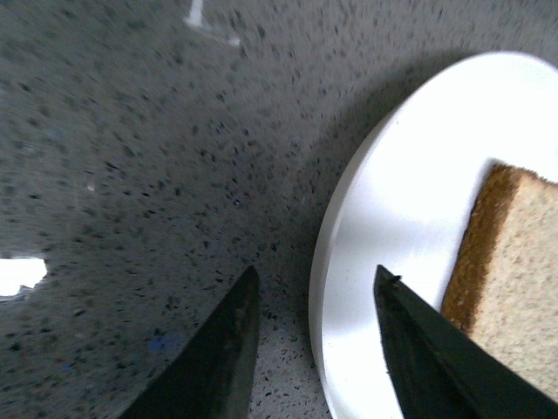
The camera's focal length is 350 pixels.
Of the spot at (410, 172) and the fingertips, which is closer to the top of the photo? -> the spot at (410, 172)
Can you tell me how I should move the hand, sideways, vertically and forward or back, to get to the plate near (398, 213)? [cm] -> 3.6 cm to the right; 0.0 cm up; 3.7 cm forward
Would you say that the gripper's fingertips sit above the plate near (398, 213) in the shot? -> no
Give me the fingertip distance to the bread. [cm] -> 9.2 cm
